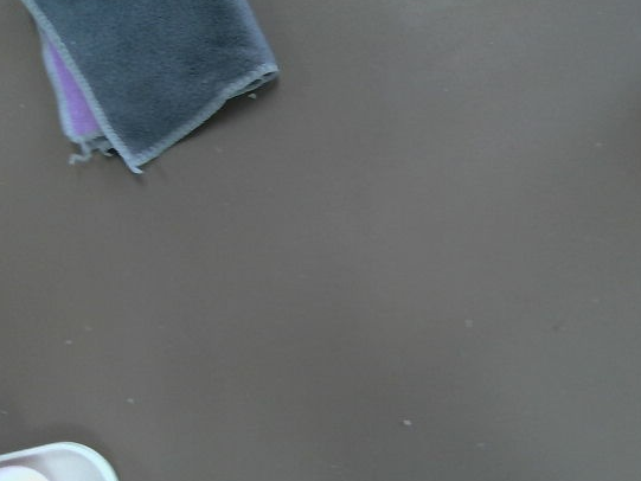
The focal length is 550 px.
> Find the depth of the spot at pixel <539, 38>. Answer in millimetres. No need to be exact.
299 millimeters
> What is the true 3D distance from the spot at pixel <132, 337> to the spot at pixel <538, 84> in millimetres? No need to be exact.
277 millimeters
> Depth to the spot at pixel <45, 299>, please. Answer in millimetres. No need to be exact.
342 millimeters
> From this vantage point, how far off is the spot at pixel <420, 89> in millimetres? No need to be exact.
309 millimeters
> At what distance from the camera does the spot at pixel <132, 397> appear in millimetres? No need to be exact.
334 millimeters
